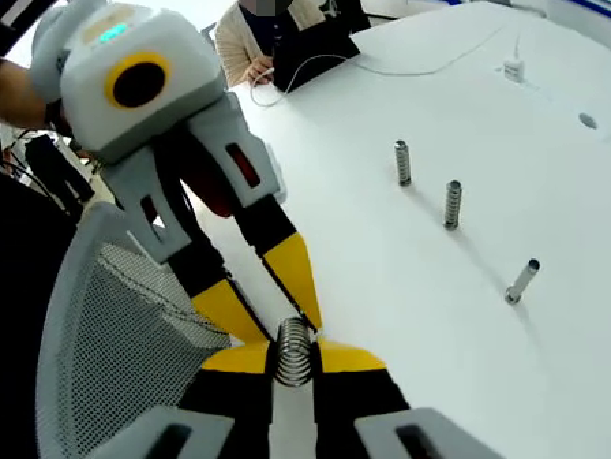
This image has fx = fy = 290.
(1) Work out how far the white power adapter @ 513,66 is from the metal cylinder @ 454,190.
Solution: about 13.9 inches
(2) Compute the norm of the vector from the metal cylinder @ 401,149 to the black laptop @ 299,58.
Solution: about 15.6 inches
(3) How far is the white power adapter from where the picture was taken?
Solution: about 13.5 inches
